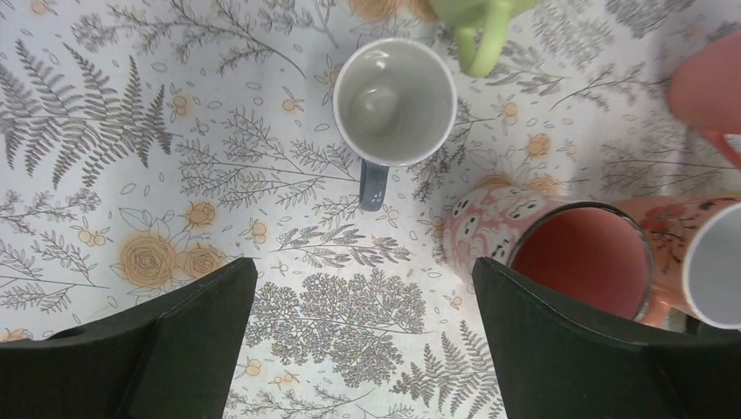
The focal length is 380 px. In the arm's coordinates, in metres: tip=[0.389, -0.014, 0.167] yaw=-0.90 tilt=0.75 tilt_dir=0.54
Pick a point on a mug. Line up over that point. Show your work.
Mug: at (394, 96)
Spot straight below the gripper: (345, 212)
Offset right in the image ~ 0.038 m
Offset up in the image ~ 0.090 m
Image right, in the arm's axes = (cos(yaw), sin(yaw)) = (cos(-0.90), sin(-0.90)) = (0.622, -0.783)
Image up, in the arm's axes = (-sin(yaw), cos(yaw)) = (0.783, 0.622)
Move = offset right * image right + offset up * image up = 0.038 * (0.622, -0.783) + 0.090 * (0.783, 0.622) = (0.094, 0.026) m
Target = tip + move = (0.389, -0.014) + (0.094, 0.026) = (0.483, 0.012) m
Distance to move = sqrt(0.094**2 + 0.026**2) = 0.098 m
Lined up to begin with (within 0.02 m)? 0.098 >= 0.02, so no
